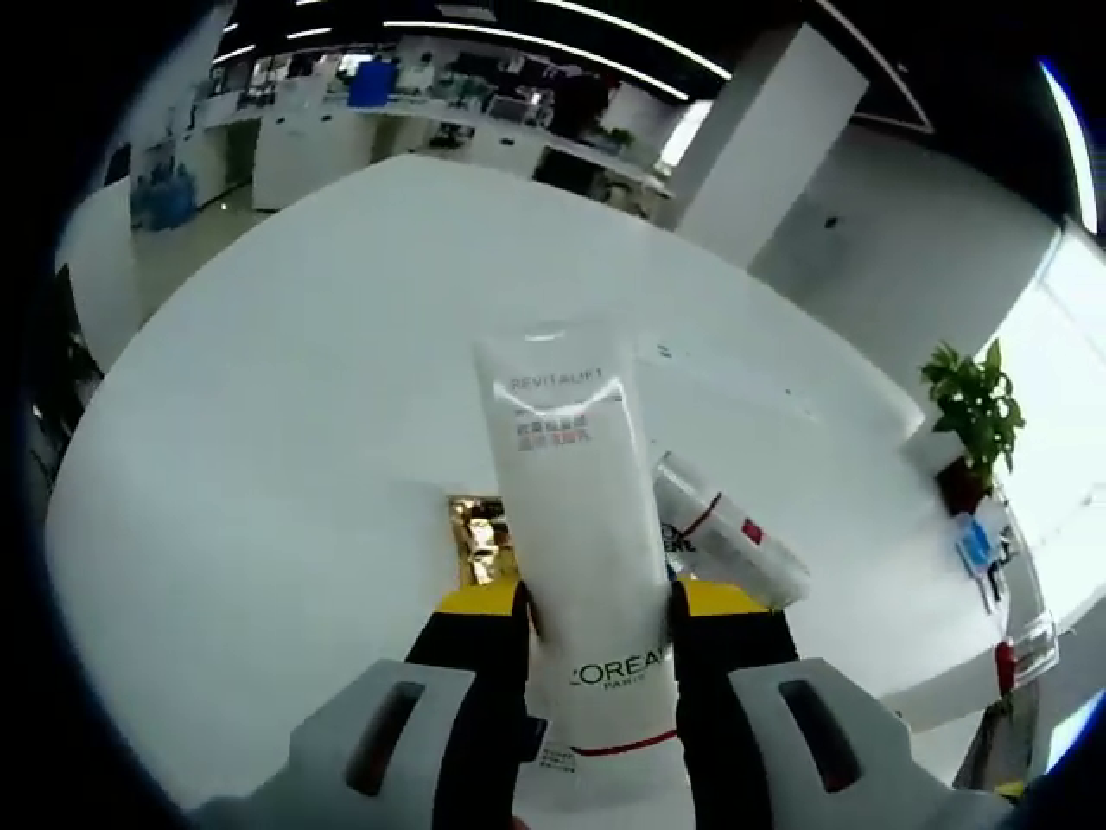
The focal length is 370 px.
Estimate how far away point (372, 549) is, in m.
0.13
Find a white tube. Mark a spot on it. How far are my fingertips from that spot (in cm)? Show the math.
Where the fingertips would meet: pixel (581, 566), depth ≈ 12.4 cm
White tube: pixel (559, 389), depth ≈ 9.2 cm
Ahead = object depth − fingertip depth = 9.2 − 12.4 = -3.2 cm
Right of the fingertips ≈ -0.5 cm
Down from the fingertips ≈ -5.9 cm
Total distance = √(ahead² + right² + down²) = √((-3.2)² + (-0.5)² + (-5.9)²) = 6.7 cm
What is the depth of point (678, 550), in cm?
19.5
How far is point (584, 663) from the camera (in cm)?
9.1
